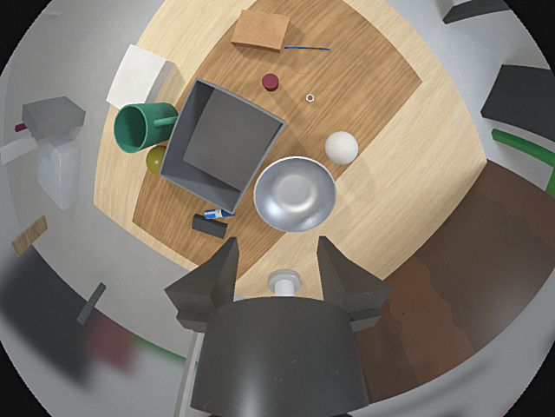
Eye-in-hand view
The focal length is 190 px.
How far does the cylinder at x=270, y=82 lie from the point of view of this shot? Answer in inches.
The camera is 9.4 inches from the cylinder at x=270, y=82.
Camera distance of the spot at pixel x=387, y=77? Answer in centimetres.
Depth: 25.4 centimetres.
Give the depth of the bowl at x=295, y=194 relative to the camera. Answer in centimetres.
Approximately 36.6 centimetres.
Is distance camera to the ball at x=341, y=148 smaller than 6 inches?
No.
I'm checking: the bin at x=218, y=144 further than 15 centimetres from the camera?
Yes.
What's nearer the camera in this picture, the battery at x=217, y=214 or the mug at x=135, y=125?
Closer: the mug
